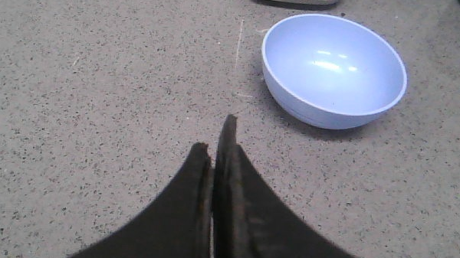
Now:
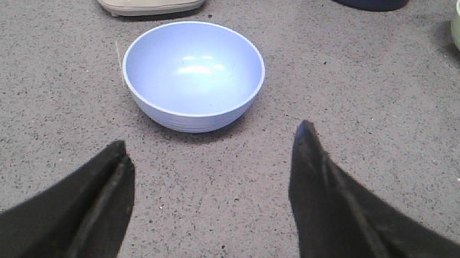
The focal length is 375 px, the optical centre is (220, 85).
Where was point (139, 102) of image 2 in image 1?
[270, 83]
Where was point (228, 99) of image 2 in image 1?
[354, 102]
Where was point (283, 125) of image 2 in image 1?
[407, 144]
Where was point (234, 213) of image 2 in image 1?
[345, 217]
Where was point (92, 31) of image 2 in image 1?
[227, 6]
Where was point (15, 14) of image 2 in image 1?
out of view
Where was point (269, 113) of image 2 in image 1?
[394, 127]
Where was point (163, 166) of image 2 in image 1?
[279, 150]
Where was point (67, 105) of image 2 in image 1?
[198, 70]
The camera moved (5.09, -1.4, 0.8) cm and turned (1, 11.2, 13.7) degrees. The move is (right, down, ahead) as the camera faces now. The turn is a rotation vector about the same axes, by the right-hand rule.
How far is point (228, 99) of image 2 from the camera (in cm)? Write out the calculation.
In image 1: (354, 102)
Lens distortion: small
With the camera's turn undone = (354, 102) rotated by (-1, -11.2, -13.7) degrees = (277, 85)
Shift in x = 277 - 228 = 49 px
Pixels from centre = 277 - 220 = 57 px
Depth = (focal length * move right - pixels from centre * move ahead) / shift = (375 * 5.09 - 57 * 0.8) / 49 = (1908.75 - 45.6) / 49 = 1863.15 / 49 = 38.0 cm
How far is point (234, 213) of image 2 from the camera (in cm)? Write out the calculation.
In image 1: (345, 217)
Lens distortion: small
With the camera's turn undone = (345, 217) rotated by (-1, -11.2, -13.7) degrees = (295, 194)
Shift in x = 295 - 234 = 61 px
Pixels from centre = 295 - 220 = 75 px
Depth = (focal length * move right - pixels from centre * move ahead) / shift = (375 * 5.09 - 75 * 0.8) / 61 = (1908.75 - 60) / 61 = 1848.75 / 61 = 30.3 cm
